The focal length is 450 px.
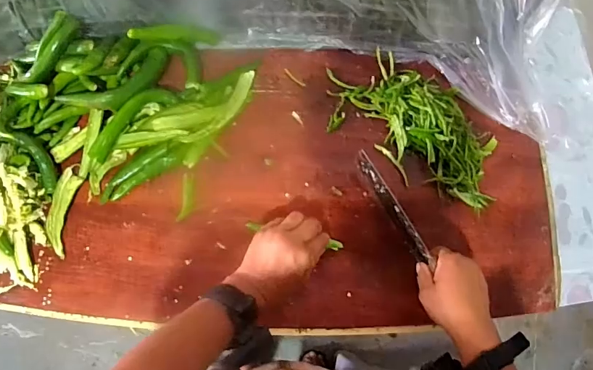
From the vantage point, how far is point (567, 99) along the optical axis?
0.662 m

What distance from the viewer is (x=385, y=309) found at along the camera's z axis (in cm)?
57.2

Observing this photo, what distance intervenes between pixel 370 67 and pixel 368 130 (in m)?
0.105

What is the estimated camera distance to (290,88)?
636 millimetres

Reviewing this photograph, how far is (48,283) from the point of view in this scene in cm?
52.4

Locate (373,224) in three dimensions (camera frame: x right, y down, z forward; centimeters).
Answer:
(10.3, 5.2, 58.8)

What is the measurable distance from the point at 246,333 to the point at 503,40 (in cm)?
46.1

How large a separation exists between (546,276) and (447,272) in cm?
23.8

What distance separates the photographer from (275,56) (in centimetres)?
64.7

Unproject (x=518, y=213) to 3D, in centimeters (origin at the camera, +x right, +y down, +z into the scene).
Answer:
(33.2, 4.4, 60.3)

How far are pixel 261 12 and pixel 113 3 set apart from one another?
203 mm

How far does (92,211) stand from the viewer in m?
0.555

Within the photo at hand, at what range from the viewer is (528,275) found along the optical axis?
57.3cm

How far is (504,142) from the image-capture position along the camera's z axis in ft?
2.042

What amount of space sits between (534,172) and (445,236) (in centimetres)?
19.1

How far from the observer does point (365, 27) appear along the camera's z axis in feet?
2.079

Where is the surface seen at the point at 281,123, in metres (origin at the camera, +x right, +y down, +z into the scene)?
(-0.020, -0.086, 0.617)
